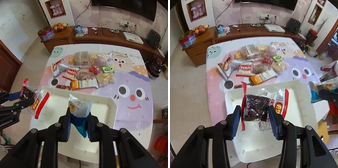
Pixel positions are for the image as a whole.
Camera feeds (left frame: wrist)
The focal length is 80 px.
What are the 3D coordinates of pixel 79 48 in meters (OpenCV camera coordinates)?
(-0.028, -0.245, 0.510)

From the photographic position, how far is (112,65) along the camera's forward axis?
1.386 ft

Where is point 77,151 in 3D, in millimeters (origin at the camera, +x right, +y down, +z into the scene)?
(-18, 275, 234)

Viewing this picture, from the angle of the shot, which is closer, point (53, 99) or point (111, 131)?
point (111, 131)

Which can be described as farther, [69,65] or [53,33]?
[53,33]

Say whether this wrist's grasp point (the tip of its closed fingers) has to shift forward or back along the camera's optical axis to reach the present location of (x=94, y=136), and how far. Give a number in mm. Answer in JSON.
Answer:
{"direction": "back", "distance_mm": 64}

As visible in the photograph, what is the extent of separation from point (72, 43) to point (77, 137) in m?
1.25

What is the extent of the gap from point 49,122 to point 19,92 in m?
0.23

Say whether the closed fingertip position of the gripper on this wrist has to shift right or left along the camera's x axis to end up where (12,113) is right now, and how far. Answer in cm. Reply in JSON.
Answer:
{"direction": "left", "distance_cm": 12.0}

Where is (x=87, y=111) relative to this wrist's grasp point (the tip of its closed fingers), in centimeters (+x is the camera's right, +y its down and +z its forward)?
(1.3, -1.0, -2.9)

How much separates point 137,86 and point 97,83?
0.729ft

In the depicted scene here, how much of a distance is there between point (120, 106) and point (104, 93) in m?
0.10

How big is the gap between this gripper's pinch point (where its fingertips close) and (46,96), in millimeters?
81

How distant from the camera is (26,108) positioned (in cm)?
15.2

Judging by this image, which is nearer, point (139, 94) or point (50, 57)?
point (139, 94)

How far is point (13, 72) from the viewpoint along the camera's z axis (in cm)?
143.2

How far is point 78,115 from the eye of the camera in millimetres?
96

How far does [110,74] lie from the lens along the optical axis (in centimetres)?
37.1

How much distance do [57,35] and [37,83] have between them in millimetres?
886

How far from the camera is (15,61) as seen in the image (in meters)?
1.37

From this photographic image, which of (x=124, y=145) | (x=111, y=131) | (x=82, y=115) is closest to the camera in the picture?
(x=124, y=145)

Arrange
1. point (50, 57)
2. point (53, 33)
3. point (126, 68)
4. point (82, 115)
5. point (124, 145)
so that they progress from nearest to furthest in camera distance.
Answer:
1. point (124, 145)
2. point (82, 115)
3. point (126, 68)
4. point (50, 57)
5. point (53, 33)

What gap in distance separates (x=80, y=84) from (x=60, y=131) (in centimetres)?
31.0

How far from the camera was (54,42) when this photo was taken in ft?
3.42

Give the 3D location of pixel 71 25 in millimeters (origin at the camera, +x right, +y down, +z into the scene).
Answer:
(-206, -1039, 1117)

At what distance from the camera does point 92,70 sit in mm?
386

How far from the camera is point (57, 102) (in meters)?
0.36
